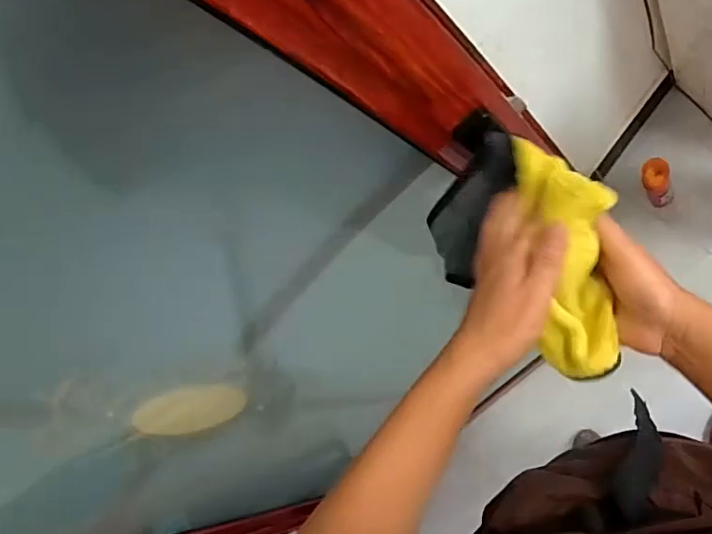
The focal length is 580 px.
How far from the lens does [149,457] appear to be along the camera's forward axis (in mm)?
902

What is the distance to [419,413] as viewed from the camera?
0.383m

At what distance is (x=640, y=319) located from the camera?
1.270 feet

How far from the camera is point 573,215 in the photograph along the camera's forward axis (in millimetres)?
380

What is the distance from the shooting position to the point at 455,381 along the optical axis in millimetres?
380

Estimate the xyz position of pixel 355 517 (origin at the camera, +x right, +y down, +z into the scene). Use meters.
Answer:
(-0.008, 0.163, 0.364)

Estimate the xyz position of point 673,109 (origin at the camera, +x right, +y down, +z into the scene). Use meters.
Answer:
(0.754, -0.414, 1.252)

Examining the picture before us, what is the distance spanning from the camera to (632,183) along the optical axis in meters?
1.364

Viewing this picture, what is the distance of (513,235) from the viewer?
409 millimetres

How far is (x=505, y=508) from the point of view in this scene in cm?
41.6

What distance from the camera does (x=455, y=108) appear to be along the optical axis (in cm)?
45.5

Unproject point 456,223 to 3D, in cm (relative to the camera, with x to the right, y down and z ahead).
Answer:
(8.9, -3.9, 51.6)
